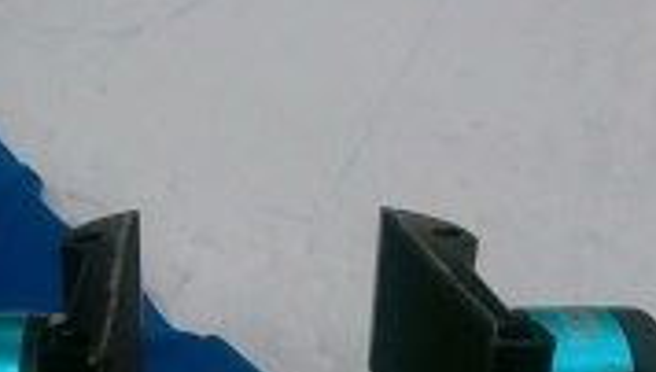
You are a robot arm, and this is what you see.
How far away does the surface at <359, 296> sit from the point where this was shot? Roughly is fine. 0.18 meters
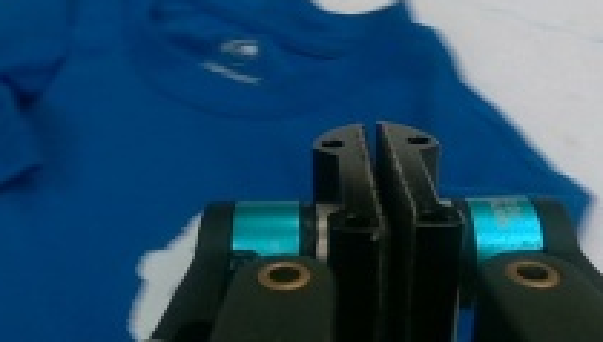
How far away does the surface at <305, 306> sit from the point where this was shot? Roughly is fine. 0.07 meters
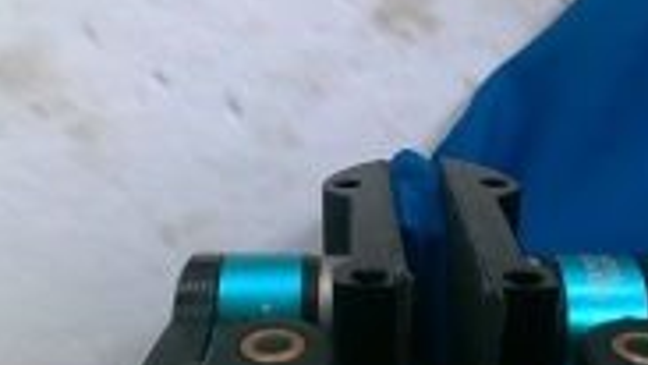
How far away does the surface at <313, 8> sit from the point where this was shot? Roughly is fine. 0.16 meters
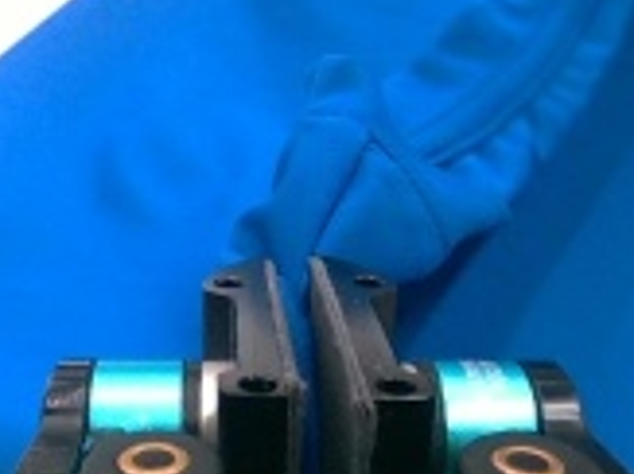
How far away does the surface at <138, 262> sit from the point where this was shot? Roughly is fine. 0.18 meters
